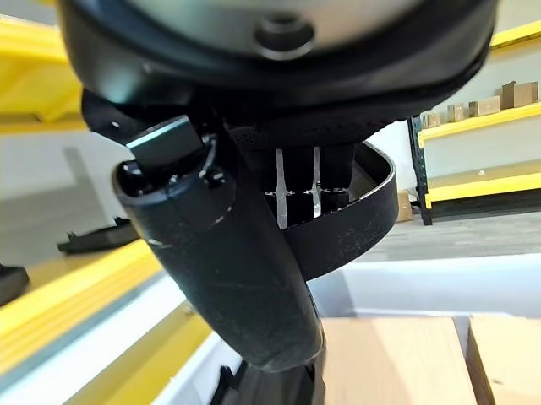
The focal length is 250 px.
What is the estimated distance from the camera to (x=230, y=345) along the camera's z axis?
0.088 metres

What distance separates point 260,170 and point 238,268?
0.051 m

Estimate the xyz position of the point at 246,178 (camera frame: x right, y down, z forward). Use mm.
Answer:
(-6, -9, 70)

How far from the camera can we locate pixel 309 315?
0.093 meters

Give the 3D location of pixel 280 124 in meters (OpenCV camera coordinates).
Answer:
(0.003, -0.023, 0.069)

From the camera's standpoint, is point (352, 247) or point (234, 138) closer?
point (234, 138)

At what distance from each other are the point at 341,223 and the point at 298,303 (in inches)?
1.31

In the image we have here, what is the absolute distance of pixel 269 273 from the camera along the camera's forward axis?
7.7 cm

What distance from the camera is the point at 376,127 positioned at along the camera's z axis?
0.074 metres

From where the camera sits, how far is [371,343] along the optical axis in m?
0.284

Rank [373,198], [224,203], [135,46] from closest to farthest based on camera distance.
[135,46] < [224,203] < [373,198]

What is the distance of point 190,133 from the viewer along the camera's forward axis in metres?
0.061

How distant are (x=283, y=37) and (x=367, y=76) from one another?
0.018m

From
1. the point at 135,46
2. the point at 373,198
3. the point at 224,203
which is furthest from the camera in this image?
the point at 373,198

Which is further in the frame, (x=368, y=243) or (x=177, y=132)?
(x=368, y=243)

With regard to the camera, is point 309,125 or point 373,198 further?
point 373,198

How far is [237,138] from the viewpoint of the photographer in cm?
8.0

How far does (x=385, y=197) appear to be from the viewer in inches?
4.02

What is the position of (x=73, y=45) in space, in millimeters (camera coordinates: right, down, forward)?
(-37, -31, 48)

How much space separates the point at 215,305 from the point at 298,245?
36 millimetres

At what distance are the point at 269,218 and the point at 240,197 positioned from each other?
0.013 m

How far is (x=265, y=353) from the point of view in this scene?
0.294ft
